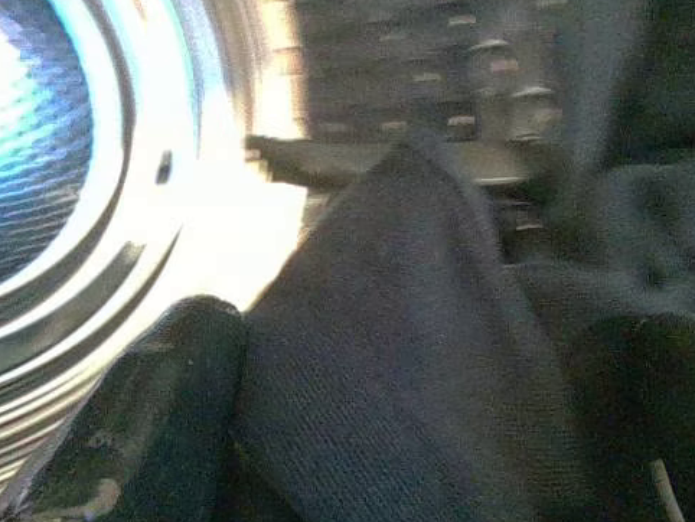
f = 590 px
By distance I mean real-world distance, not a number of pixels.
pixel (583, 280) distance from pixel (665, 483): 1.4 inches
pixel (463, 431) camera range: 3.1 inches
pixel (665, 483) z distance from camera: 3.3 inches
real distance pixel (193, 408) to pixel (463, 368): 1.5 inches
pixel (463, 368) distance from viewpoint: 3.4 inches
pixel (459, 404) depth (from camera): 3.2 inches
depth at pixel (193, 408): 3.0 inches
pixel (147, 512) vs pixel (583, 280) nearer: pixel (147, 512)
